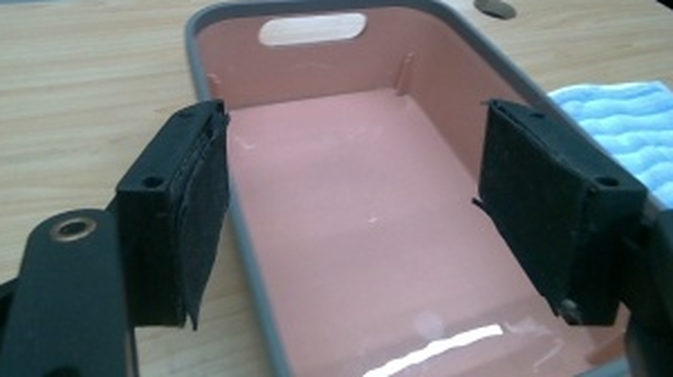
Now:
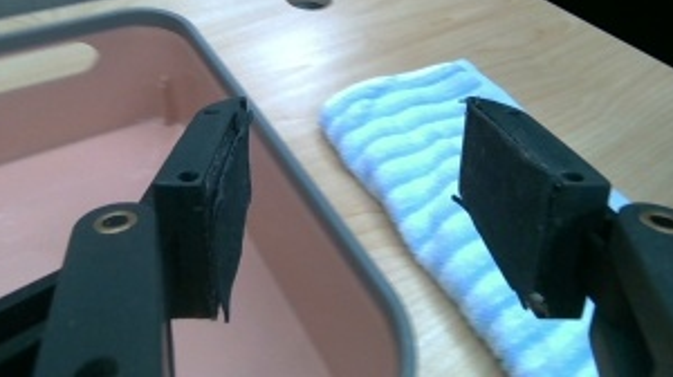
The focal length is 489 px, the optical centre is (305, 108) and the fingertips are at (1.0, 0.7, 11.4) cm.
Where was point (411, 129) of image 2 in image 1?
[618, 133]
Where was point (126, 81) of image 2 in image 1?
[379, 52]
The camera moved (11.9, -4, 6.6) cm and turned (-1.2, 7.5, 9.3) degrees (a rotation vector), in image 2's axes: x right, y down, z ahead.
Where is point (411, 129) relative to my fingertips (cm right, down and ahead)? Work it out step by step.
Same point in image 1: (618, 133)
Lens distortion: small
Corrected for the turn = (618, 133) rotated by (1.2, -7.5, -9.3) degrees = (534, 79)
Shift in x = 534 - 411 = 123 px
Pixels from centre = 534 - 305 = 229 px
Depth = (focal length * move right - pixels from centre * move ahead) / shift = (489 * 11.9 - 229 * 6.6) / 123 = (5819.1 - 1511.4) / 123 = 4307.7 / 123 = 35.0 cm
Right of the camera = (x - centre x) * depth / focal length = (411 - 305) * 35.0 / 489 = 7.6 cm
Down from the camera = (y - centre y) * depth / focal length = (129 - 108) * 35.0 / 489 = 1.5 cm
Offset = (right, down, depth) - fingertips = (7.6, 1.5, 35.0) - (1.0, 0.7, 11.4) = (6.6, 0.8, 23.6) cm
Between the fingers? no
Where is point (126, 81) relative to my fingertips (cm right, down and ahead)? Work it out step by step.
Same point in image 1: (379, 52)
Lens distortion: small
Corrected for the turn = (379, 52) rotated by (1.2, -7.5, -9.3) degrees = (304, 36)
Shift in x = 304 - 126 = 178 px
Pixels from centre = 304 - 305 = -1 px
Depth = (focal length * move right - pixels from centre * move ahead) / shift = (489 * 11.9 - (-1) * 6.6) / 178 = (5819.1 - (-6.6)) / 178 = 5825.7 / 178 = 32.7 cm
Right of the camera = (x - centre x) * depth / focal length = (126 - 305) * 32.7 / 489 = -12.0 cm
Down from the camera = (y - centre y) * depth / focal length = (81 - 108) * 32.7 / 489 = -1.8 cm
Offset = (right, down, depth) - fingertips = (-12.0, -1.8, 32.7) - (1.0, 0.7, 11.4) = (-13.0, -2.5, 21.3) cm
Between the fingers? no
